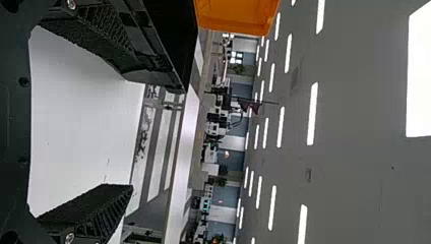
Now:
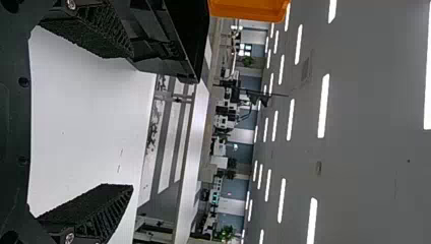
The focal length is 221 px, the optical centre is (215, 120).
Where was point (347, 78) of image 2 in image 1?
[334, 87]
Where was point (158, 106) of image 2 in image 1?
[148, 113]
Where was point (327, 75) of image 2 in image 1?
[316, 84]
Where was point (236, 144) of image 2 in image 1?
[227, 151]
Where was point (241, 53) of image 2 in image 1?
[232, 61]
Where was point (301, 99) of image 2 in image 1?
[291, 106]
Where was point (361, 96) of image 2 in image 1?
[348, 104]
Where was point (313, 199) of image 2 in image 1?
[303, 206]
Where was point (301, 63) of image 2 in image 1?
[291, 71]
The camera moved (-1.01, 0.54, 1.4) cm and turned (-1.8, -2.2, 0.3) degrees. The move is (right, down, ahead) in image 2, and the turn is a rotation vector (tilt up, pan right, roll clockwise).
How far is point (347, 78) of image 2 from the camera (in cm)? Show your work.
Match in image 1: (334, 87)
Lens distortion: small
Corrected for the turn = (334, 87) rotated by (1.8, 2.2, -0.3) degrees = (346, 78)
Parallax in x = 346 − 347 = -1 px, too small to triangulate
Depth by eye ≈ 359.4 cm
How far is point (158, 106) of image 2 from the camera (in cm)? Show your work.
Match in image 1: (148, 113)
Lens distortion: small
Corrected for the turn = (148, 113) rotated by (1.8, 2.2, -0.3) degrees = (157, 106)
Parallax in x = 157 − 158 = -1 px, too small to triangulate
Depth by eye ≈ 280.6 cm
